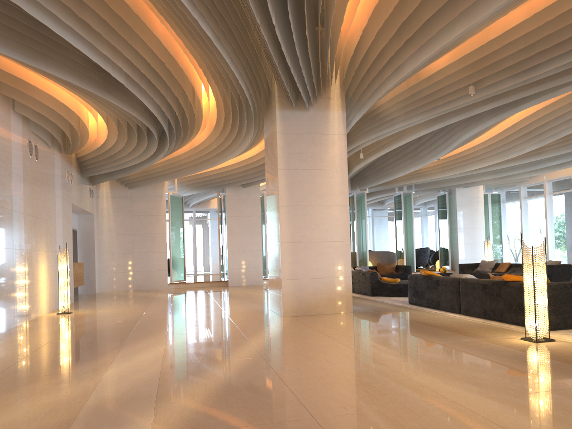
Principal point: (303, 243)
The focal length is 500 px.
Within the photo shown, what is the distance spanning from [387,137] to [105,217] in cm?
1037

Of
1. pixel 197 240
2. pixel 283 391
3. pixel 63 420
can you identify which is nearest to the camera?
pixel 63 420

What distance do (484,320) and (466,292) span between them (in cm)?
62

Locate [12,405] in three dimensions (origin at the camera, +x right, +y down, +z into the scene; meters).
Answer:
(-2.15, 1.20, 3.66)

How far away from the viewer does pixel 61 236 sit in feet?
38.4

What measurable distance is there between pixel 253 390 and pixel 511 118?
1030 cm

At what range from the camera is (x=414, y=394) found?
142 inches

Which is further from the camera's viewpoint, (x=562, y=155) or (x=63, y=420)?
(x=562, y=155)

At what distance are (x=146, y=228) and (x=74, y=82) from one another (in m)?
10.9

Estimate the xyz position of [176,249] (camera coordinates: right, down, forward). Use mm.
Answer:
(-4587, 228, 17904)

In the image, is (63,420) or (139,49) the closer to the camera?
(63,420)

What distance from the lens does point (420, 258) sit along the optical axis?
23.2m

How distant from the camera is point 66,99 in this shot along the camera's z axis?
907 centimetres

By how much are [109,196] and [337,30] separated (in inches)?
495

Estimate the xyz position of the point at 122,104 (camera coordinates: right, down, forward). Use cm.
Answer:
(-292, -223, 799)

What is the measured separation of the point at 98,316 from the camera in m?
9.41

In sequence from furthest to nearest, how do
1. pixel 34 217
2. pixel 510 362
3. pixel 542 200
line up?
pixel 542 200
pixel 34 217
pixel 510 362

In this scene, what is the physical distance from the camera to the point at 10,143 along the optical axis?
8333 millimetres

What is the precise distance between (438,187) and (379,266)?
20.0ft

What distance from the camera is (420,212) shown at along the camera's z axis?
91.8 feet

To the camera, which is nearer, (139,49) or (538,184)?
(139,49)

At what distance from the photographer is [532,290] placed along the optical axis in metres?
5.59

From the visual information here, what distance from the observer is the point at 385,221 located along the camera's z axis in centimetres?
2744
